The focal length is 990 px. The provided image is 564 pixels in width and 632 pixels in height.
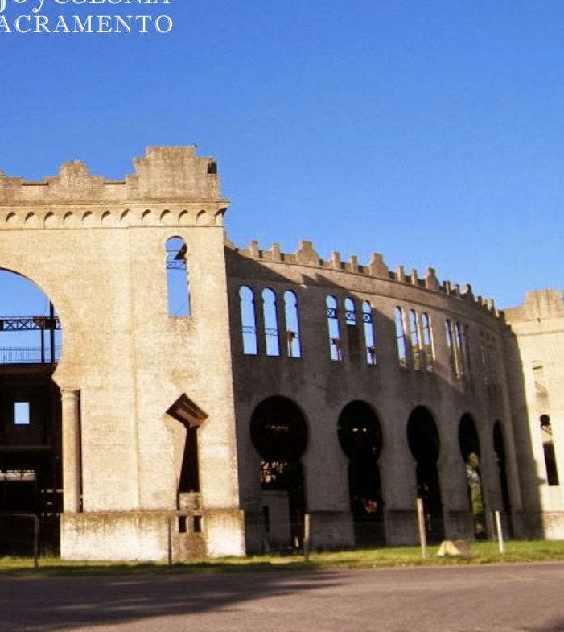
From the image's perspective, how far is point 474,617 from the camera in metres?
11.9

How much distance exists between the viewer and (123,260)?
109 ft

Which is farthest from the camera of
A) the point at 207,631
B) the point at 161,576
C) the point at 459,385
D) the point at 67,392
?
the point at 459,385

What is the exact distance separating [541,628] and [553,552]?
18395 mm

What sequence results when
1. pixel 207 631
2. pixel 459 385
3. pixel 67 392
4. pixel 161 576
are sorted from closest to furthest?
1. pixel 207 631
2. pixel 161 576
3. pixel 67 392
4. pixel 459 385

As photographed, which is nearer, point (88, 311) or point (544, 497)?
point (88, 311)

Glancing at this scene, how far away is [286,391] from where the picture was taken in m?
40.4

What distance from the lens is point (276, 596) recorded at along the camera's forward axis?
15423 mm

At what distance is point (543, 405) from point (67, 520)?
30.9m

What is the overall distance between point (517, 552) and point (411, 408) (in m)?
15.1

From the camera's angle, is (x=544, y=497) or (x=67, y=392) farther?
(x=544, y=497)

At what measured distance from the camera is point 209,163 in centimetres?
3417

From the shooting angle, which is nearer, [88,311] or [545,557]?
[545,557]

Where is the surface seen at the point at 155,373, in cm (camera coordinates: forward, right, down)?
(3209, -411, 186)

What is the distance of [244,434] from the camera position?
1532 inches

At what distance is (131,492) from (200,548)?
2.81 m

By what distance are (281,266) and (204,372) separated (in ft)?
34.9

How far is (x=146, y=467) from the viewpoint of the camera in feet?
102

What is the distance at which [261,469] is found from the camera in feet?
148

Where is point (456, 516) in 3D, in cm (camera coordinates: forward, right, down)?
(4437, 781, 897)

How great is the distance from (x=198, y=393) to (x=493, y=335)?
25.3m

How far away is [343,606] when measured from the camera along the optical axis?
13.5 m

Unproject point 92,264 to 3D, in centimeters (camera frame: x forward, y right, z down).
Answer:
(3310, -634, -173)
